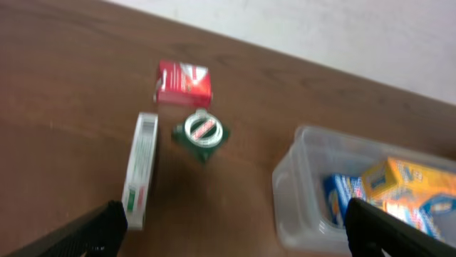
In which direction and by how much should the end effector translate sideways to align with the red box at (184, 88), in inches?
left by 2.9
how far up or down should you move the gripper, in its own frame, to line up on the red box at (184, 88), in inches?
down by 1.3
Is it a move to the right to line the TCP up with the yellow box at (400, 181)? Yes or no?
Yes
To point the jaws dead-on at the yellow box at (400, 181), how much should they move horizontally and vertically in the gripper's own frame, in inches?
right by 8.9 / down by 4.9
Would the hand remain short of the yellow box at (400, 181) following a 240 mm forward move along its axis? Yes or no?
No
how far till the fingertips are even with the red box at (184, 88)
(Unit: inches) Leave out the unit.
11.3
